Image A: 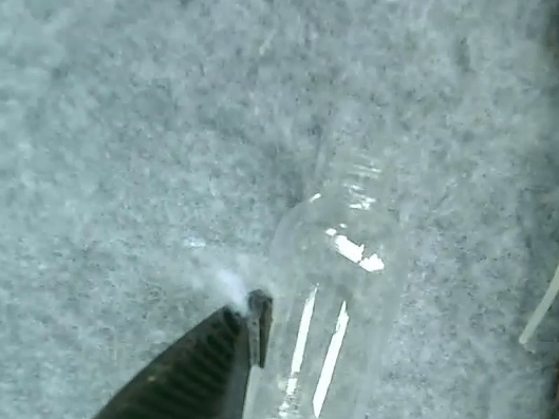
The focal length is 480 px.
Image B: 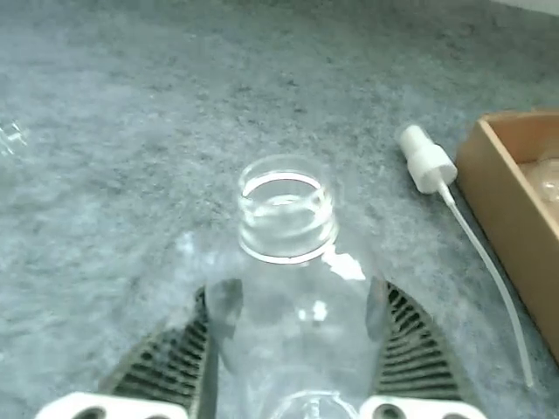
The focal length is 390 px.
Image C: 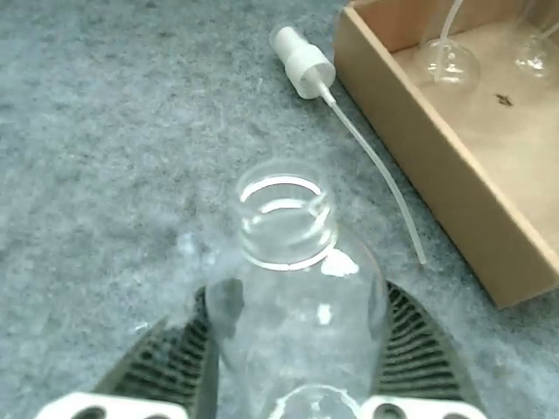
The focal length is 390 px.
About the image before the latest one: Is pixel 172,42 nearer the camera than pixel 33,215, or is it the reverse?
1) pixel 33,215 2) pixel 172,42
1
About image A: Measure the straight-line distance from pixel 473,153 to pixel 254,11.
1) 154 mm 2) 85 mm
2
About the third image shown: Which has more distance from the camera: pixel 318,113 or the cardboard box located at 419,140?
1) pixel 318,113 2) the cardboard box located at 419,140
1
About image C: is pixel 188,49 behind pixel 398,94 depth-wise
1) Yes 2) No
1
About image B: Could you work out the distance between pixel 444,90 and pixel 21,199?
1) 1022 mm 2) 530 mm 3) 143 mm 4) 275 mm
4
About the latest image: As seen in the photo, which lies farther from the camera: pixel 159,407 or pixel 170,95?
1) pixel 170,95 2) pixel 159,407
1
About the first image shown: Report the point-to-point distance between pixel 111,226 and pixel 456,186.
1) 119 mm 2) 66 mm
1
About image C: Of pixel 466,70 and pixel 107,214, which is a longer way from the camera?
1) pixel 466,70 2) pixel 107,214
1
